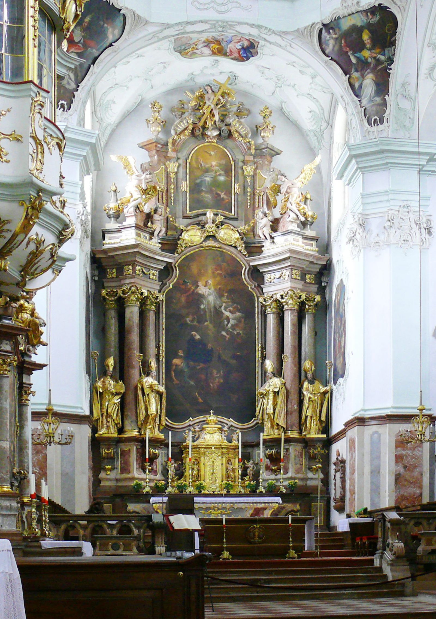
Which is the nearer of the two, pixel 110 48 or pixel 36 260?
pixel 36 260

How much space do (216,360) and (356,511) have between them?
5614mm

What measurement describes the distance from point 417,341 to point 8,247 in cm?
1085

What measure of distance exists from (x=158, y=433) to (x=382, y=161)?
7.33 m

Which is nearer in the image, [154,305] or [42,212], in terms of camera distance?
[42,212]

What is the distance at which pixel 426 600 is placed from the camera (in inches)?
530

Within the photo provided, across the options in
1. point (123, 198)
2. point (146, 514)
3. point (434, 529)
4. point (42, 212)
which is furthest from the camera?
point (123, 198)

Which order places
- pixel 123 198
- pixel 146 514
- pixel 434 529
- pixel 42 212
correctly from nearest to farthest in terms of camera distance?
pixel 42 212
pixel 434 529
pixel 146 514
pixel 123 198

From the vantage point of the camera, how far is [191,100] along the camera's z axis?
24766 mm

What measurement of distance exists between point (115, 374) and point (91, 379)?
0.51m

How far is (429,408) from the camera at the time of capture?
786 inches

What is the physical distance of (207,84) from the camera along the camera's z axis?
25.0m

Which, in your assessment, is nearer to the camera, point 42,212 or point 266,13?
point 42,212

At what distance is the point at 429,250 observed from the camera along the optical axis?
2094 centimetres

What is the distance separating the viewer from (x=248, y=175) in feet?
81.2

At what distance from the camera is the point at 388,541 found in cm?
1538

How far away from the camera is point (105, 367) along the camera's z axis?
901 inches

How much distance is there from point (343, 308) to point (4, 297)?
1118 centimetres

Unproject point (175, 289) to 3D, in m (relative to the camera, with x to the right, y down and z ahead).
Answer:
(-0.95, -0.45, 24.16)

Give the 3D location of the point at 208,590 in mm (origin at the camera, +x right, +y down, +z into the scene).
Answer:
(-133, 3747, 14352)

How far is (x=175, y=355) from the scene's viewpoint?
941 inches

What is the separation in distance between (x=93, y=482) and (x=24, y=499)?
959 centimetres

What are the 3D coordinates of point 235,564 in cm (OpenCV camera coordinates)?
(26, 389, 1638)
